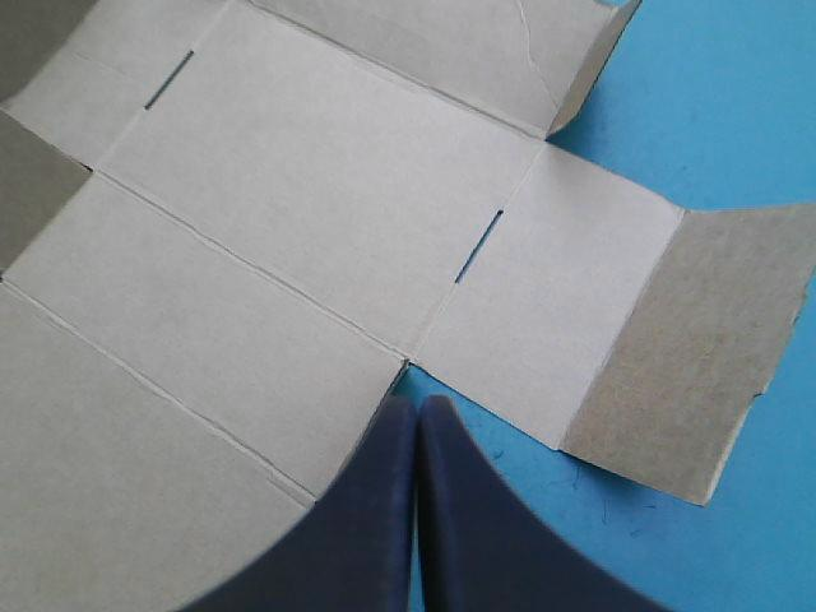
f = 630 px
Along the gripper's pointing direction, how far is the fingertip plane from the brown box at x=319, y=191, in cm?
around 34 cm
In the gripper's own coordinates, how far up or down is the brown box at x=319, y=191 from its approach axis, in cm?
3 cm down
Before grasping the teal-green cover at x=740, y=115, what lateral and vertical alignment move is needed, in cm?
23 cm to the right; 2 cm up
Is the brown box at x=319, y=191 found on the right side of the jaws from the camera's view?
no
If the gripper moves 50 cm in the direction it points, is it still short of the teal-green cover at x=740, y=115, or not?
no
